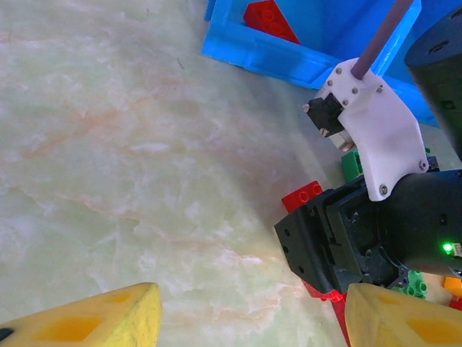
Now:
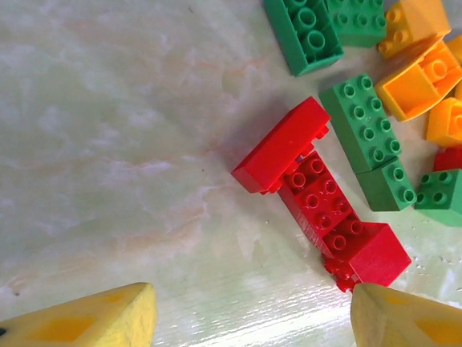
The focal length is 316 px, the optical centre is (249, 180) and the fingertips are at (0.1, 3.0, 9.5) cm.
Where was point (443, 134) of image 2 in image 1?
[457, 287]
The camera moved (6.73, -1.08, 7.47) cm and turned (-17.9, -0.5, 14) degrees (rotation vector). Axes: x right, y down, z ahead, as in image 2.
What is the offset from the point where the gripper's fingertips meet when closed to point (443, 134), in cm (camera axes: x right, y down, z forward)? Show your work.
Same point in image 1: (457, 287)
Lens distortion: small, but there's too little parallax to triangulate reliably
Depth by eye ≈ 23.9 cm
Right of the camera = (x - centre x) * depth / focal length = (443 - 249) * 23.9 / 316 = 14.7 cm
Down from the camera = (y - centre y) * depth / focal length = (134 - 180) * 23.9 / 316 = -3.5 cm
From the fingertips = (right, down, depth) - fingertips = (14.7, -3.5, 23.9) - (0.1, 3.0, 9.5) = (14.6, -6.5, 14.4) cm
Would the fingertips close on that exact spot? no
